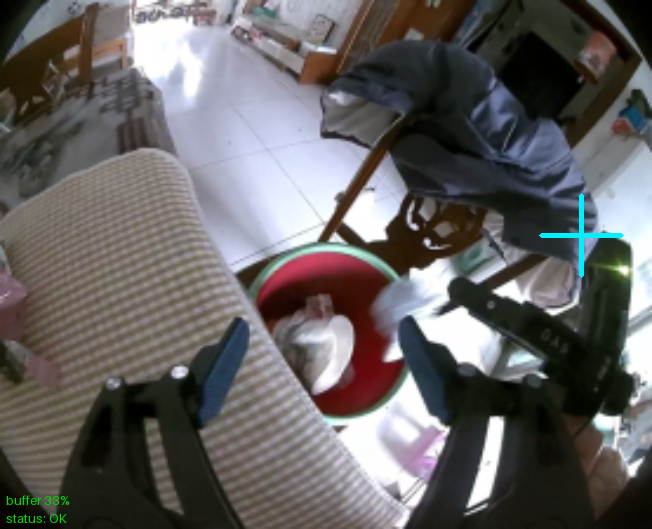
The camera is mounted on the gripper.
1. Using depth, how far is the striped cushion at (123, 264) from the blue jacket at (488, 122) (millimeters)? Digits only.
475
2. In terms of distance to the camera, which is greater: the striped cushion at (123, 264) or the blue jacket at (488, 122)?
blue jacket
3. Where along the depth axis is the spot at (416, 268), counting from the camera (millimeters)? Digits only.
535
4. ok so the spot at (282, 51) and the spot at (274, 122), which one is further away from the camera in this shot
spot at (282, 51)
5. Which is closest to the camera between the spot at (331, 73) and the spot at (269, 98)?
spot at (269, 98)
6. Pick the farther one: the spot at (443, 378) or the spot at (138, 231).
spot at (138, 231)
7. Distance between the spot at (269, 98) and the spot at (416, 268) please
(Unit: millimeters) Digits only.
1793
